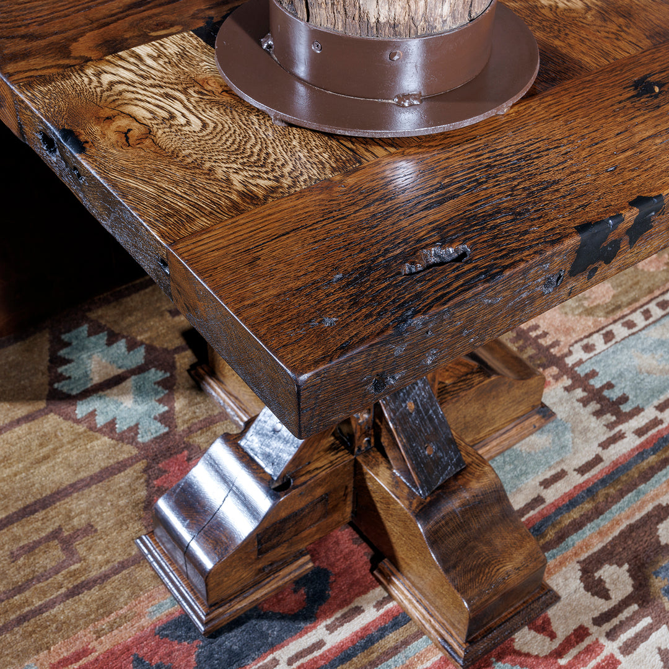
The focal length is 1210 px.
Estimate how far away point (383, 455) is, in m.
1.80
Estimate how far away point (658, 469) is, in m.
2.02
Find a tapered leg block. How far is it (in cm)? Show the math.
Position in the image: (244, 526)
Edges: (164, 580), (350, 456)
Apparent size = sqrt((350 - 164)^2 + (580 - 456)^2) = 224 px
Physical size ≈ 33.0 cm
Distance = focal length * physical size / apparent size = 1210 * 33.0 / 224 = 178.3 cm
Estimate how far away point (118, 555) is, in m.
1.88
